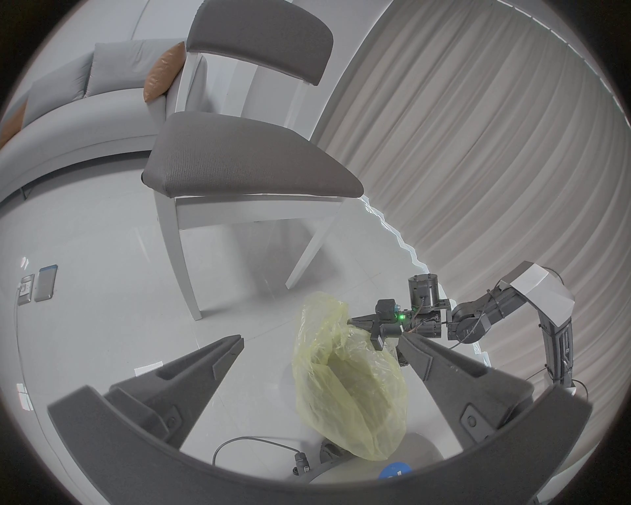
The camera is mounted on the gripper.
Q: What's the camera depth reading for the point at (228, 216)?
A: 9.2 inches B: 5.1 inches
A: A
Q: What's the camera depth reading for the point at (463, 161)?
A: 36.3 inches B: 68.2 inches C: 128.4 inches
A: A
Q: What's the camera depth reading for the point at (289, 204)?
A: 50.6 inches B: 24.1 inches C: 5.5 inches D: 11.5 inches
A: D
Q: What's the camera depth reading for the point at (189, 136)?
A: 10.7 inches B: 15.4 inches C: 7.4 inches D: 5.1 inches
A: C
